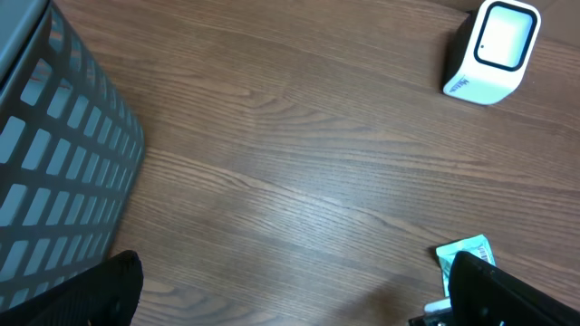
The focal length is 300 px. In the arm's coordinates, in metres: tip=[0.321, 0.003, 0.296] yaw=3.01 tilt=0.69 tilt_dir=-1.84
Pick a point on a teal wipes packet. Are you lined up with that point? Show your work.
Teal wipes packet: pixel (474, 244)
Where the gripper would land if lowered vertically: (264, 241)
Gap right in the image: about 0.291 m
Gap up in the image: about -0.004 m
Image right, in the arm's axes = (cos(yaw), sin(yaw)) = (cos(3.01), sin(3.01)) = (-0.991, 0.131)
Image up, in the arm's axes = (-sin(yaw), cos(yaw)) = (-0.131, -0.991)
Move = gap right * image right + gap up * image up = 0.291 * (-0.991, 0.131) + (-0.004) * (-0.131, -0.991) = (-0.288, 0.042) m
New position = tip + move = (0.321, 0.003) + (-0.288, 0.042) = (0.033, 0.045) m
Length of the move = sqrt((-0.288)^2 + 0.042^2) = 0.291 m
Lined up (within 0.02 m)? 0.291 >= 0.02, so no
